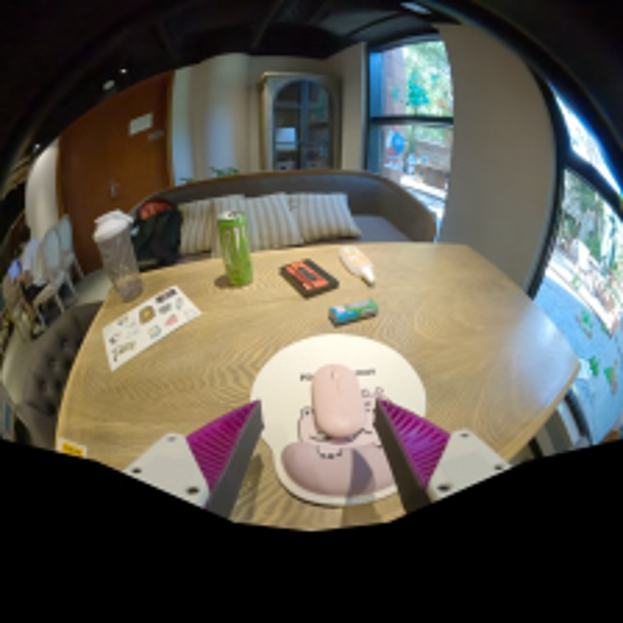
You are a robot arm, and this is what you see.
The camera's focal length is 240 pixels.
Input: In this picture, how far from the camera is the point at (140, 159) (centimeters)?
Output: Around 195.1 centimeters.
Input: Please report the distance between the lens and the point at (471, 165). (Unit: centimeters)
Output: Around 91.6 centimeters.
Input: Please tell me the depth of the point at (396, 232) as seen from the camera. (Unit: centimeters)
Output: Around 130.1 centimeters.
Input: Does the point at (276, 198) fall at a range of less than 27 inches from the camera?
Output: No.
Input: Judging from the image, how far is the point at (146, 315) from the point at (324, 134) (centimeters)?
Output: Around 283.5 centimeters.
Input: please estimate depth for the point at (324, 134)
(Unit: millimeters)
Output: Around 2296 millimeters.
